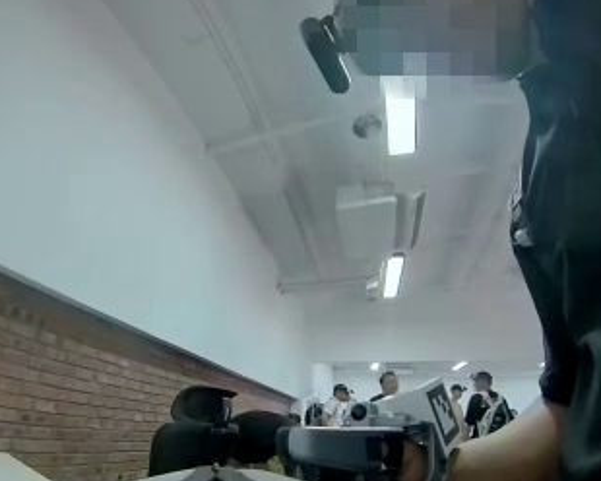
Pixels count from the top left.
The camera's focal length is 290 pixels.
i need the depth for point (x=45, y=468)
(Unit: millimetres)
Point (x=45, y=468) sits about 630 mm away.
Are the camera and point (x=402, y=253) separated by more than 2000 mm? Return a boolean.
True
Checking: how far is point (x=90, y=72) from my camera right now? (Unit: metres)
Somewhere near 1.225 m.
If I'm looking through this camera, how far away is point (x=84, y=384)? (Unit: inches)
38.3 in from the camera.
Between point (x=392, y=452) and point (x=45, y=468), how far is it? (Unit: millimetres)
The distance is about 1368 mm.
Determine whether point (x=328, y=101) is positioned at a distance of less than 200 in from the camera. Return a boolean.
True
